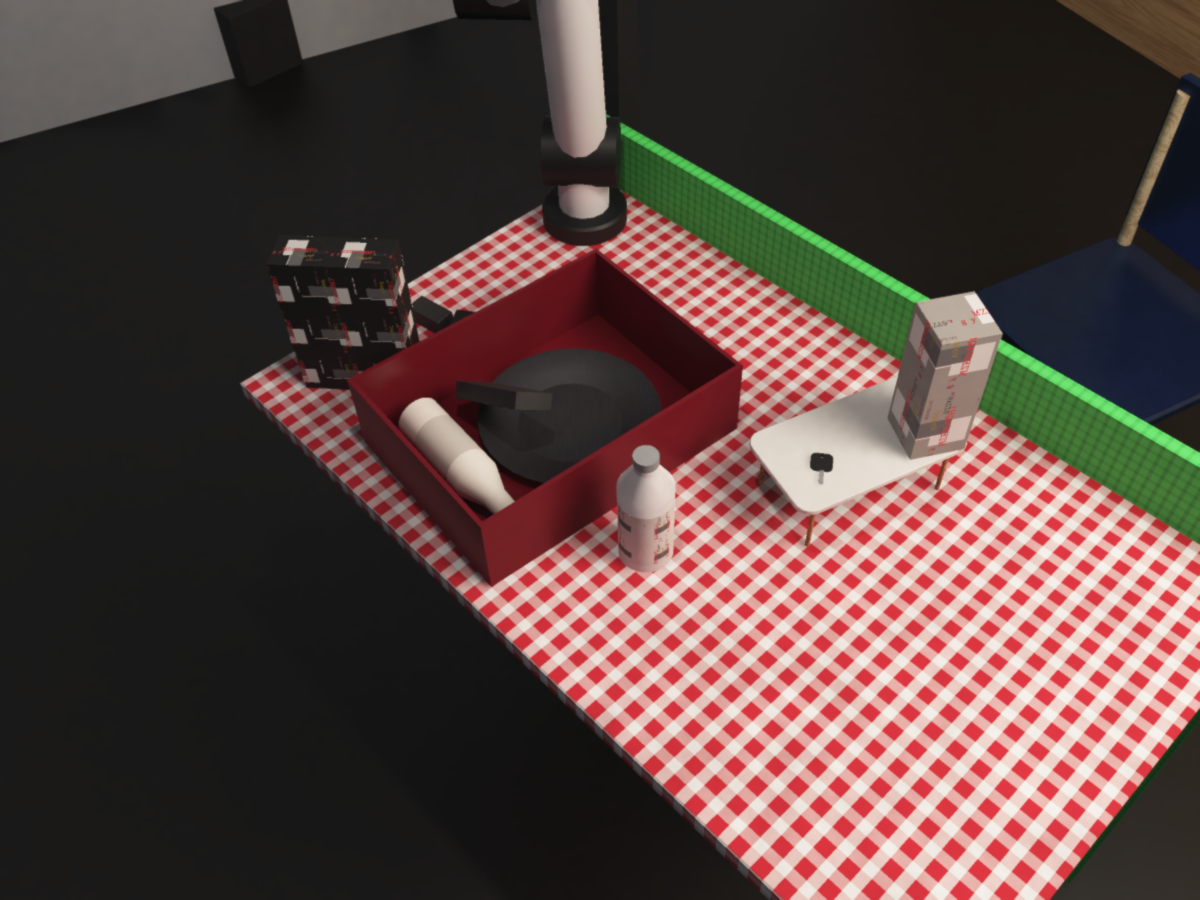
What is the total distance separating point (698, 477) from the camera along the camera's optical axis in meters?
1.465

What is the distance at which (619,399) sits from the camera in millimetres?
1546

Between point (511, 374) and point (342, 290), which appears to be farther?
point (511, 374)

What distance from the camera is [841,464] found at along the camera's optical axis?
4.456 ft

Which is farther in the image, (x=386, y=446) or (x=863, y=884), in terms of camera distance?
(x=386, y=446)

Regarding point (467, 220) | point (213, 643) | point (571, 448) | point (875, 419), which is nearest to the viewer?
point (875, 419)

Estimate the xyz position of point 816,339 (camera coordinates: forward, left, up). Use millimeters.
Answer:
(1624, -310, 158)

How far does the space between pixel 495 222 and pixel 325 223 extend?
19.54 inches

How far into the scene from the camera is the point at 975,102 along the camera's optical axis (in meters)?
3.599

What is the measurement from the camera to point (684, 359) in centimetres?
152.7

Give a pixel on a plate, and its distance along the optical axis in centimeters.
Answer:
(577, 415), 153.2 centimeters

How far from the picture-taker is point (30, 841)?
2115mm

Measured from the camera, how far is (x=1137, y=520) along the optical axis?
140.1cm

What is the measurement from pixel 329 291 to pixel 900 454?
74.1 cm

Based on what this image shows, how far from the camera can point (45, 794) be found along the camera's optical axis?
2174mm

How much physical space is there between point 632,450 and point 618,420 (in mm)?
150

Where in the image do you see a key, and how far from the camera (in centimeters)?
(821, 464), 135.5 centimeters

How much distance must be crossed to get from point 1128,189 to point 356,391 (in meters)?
2.710

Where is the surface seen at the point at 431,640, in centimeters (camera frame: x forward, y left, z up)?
(237.2, 35.3, -39.9)
